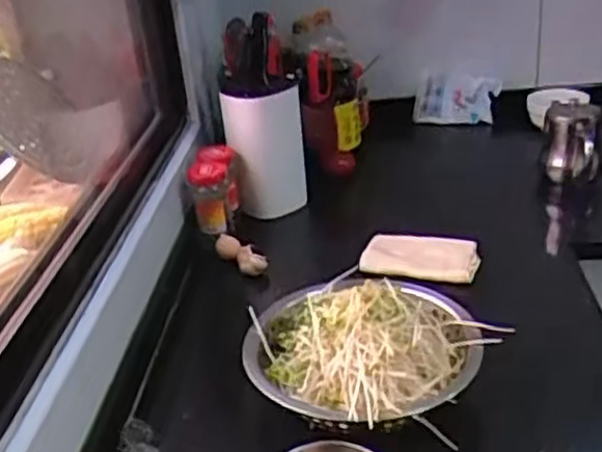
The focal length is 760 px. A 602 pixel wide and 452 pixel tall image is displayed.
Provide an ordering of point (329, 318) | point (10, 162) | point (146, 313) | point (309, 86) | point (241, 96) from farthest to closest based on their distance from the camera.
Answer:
point (309, 86), point (241, 96), point (10, 162), point (146, 313), point (329, 318)

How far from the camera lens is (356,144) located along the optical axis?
1.622 m

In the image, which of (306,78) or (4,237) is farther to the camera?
(306,78)

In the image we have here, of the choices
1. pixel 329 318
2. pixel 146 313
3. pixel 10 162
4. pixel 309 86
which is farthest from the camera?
pixel 309 86

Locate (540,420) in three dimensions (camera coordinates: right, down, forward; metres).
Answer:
(0.260, 0.212, 0.849)

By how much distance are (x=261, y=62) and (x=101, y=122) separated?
29.5 cm

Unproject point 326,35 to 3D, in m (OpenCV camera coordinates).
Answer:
(0.051, -0.382, 1.547)

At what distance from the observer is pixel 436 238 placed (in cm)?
124.1

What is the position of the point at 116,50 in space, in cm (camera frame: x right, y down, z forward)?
(-32.3, -30.8, 132.7)

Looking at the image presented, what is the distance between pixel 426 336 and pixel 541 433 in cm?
15.8

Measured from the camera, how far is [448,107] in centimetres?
178.1

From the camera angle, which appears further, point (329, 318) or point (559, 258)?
point (559, 258)

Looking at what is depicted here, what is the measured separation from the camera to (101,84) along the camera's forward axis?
1.359 m

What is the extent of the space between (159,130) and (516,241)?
0.645 metres

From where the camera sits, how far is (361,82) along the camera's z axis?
5.525 feet

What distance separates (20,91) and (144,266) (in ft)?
1.525

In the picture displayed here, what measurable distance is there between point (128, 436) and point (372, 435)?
26.5 cm

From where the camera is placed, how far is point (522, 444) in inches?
32.91

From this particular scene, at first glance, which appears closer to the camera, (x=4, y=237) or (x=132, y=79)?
(x=4, y=237)

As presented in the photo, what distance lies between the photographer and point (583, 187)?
4.562 ft

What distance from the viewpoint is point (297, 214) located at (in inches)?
56.38

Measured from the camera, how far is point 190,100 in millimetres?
1475

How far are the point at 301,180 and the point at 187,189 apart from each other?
0.251 m
